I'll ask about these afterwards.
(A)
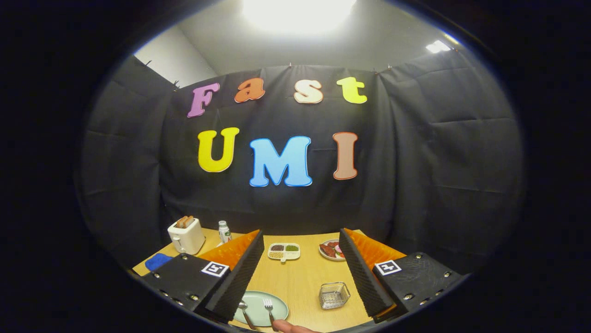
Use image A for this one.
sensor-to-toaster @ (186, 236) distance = 50.6 cm
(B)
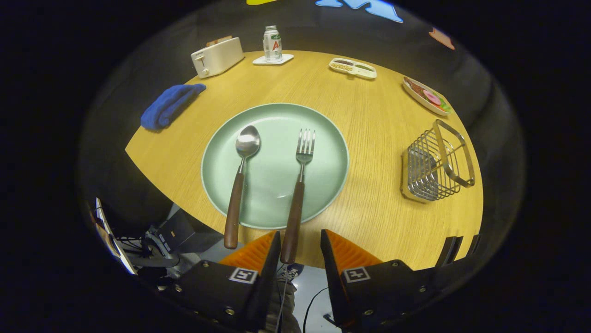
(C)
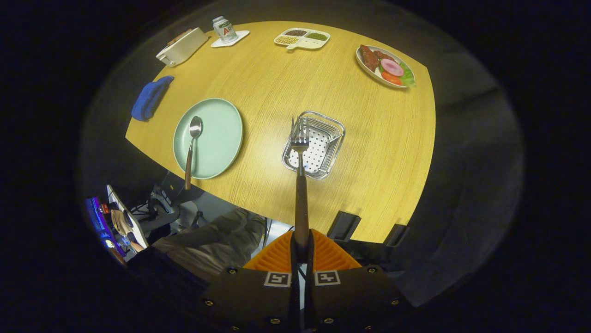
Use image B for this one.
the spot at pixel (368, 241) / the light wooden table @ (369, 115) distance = 25.8 cm
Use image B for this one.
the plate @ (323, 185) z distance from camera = 19.1 cm
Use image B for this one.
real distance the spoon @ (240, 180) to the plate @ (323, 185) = 10.4 cm
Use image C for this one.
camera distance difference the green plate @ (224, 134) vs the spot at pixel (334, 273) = 24.5 cm
